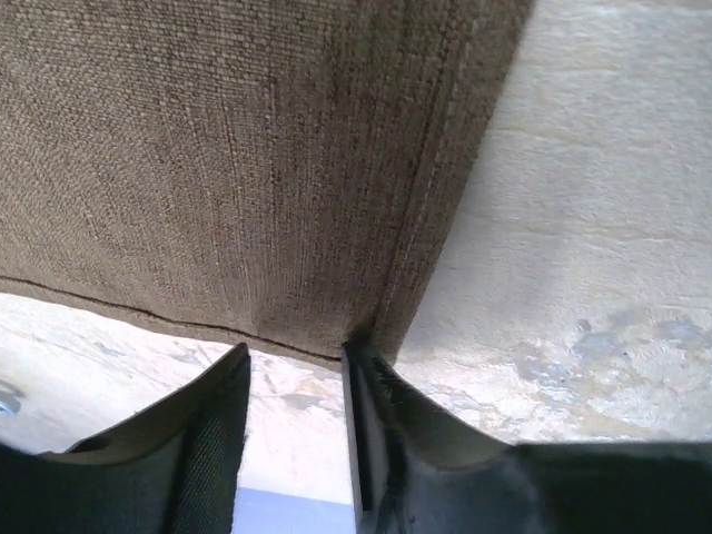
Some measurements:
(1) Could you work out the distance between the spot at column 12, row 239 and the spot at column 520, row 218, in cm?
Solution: The vector from the spot at column 12, row 239 to the spot at column 520, row 218 has a length of 14.0 cm.
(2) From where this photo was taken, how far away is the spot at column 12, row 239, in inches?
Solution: The distance between the lens and the spot at column 12, row 239 is 5.3 in.
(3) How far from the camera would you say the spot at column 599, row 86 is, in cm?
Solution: Measured from the camera, the spot at column 599, row 86 is 7.4 cm away.
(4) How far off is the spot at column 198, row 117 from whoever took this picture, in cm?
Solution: In camera coordinates, the spot at column 198, row 117 has a depth of 9.0 cm.
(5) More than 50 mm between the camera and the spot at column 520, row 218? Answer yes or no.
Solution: Yes
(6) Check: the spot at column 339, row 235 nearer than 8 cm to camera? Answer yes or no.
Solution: No
